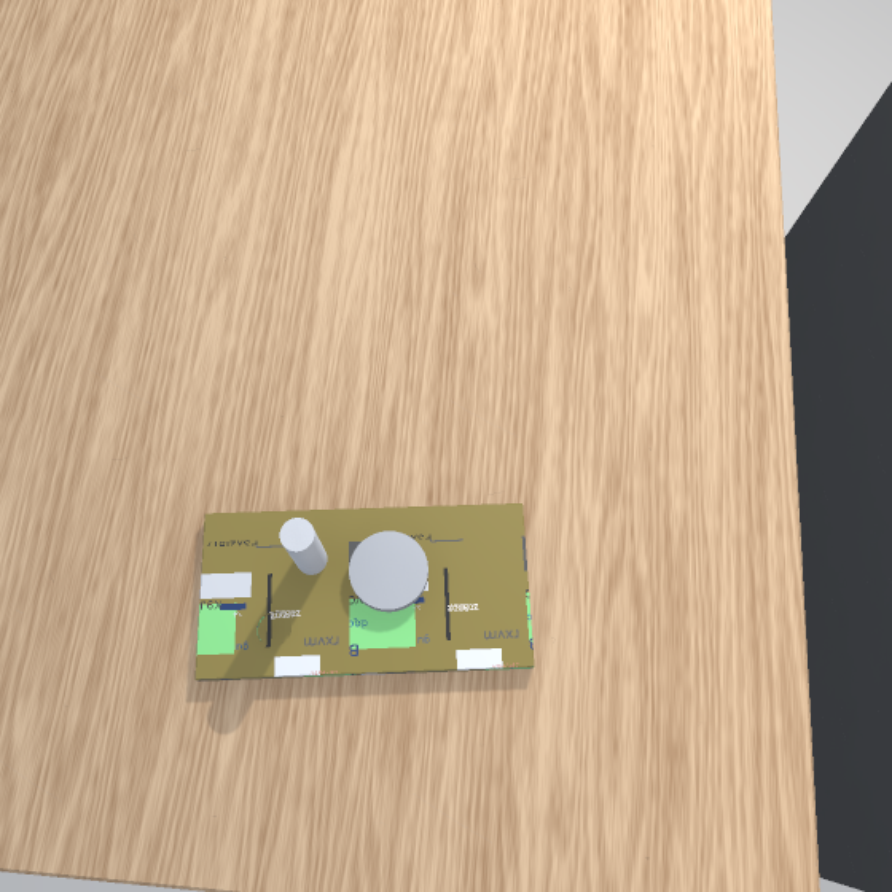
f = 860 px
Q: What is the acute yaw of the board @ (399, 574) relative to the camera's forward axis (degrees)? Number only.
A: 85
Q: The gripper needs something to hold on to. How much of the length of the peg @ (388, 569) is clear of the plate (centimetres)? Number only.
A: 1.0
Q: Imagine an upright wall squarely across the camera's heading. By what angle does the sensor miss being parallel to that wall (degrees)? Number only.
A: 70
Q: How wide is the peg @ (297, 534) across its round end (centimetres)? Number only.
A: 1.9
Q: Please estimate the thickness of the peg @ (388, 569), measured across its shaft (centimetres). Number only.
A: 4.8
